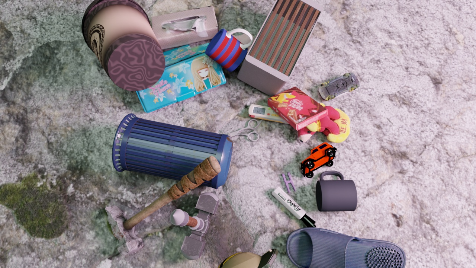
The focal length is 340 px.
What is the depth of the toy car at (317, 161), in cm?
82.0
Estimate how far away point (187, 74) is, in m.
0.855
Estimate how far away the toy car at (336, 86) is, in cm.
88.6
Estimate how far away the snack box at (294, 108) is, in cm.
84.0
